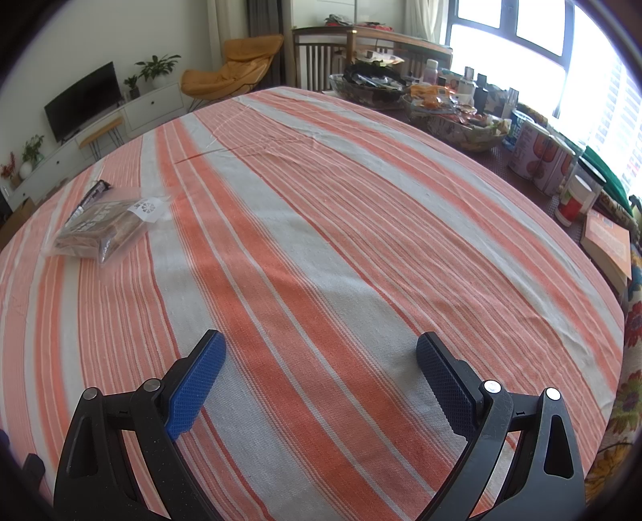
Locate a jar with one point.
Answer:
(578, 196)

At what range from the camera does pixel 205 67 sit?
5.588ft

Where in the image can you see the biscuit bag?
(105, 227)

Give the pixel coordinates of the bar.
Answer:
[89,197]

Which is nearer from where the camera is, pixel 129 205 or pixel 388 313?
pixel 388 313

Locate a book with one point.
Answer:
(608, 245)

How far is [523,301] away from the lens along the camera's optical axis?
12.1 cm

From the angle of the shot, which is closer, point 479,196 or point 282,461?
point 282,461

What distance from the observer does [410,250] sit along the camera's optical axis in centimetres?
14.7

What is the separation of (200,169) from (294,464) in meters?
0.251

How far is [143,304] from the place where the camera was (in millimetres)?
125

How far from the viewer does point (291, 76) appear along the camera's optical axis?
1.731 metres

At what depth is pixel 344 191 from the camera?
0.603 ft

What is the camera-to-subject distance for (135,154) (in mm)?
273

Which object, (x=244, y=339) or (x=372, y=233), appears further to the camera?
(x=372, y=233)

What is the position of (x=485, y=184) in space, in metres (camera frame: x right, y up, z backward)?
(0.170, 0.082, -0.199)

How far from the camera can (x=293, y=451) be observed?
0.083 metres

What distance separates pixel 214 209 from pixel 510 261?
8.91 inches

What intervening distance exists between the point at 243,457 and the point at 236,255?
0.373 feet

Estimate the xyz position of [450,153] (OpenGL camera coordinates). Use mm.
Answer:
(152, 128, -234)

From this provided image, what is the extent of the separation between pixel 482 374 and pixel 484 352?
1.3 cm
